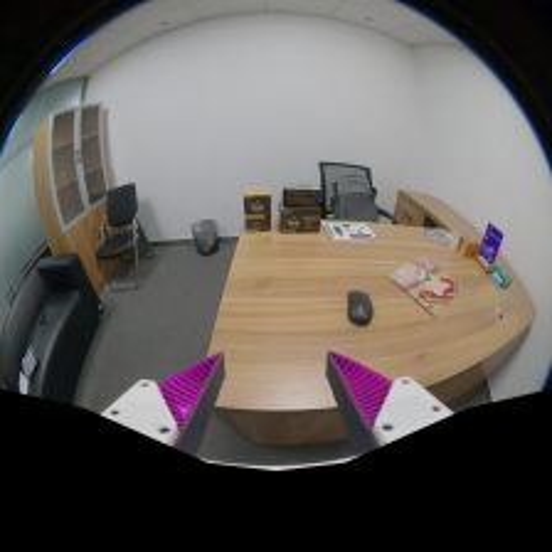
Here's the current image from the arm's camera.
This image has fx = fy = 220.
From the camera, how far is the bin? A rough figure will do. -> about 196 cm
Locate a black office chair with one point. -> (x=348, y=188)
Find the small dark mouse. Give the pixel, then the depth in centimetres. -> (x=361, y=309), 46 cm
